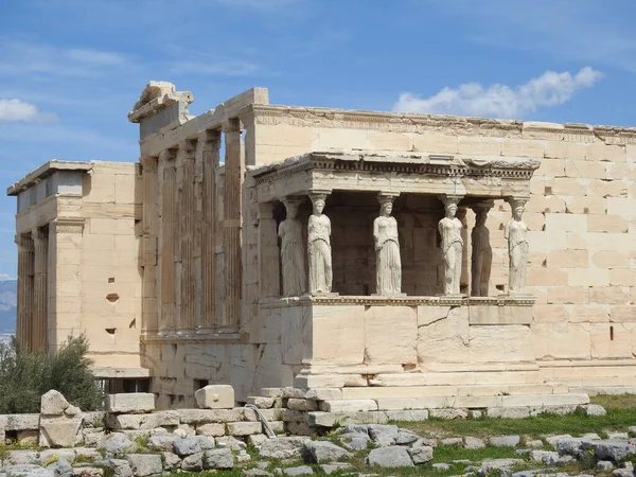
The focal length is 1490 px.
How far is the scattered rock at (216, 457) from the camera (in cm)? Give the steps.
Endpoints: (202, 458), (234, 458)
True size ≈ 40.8 cm
Apparent size = 234 − 202 = 32 px
Depth = focal length × true size ÷ apparent size = 1490 × 40.8 ÷ 32 = 1899.7 cm
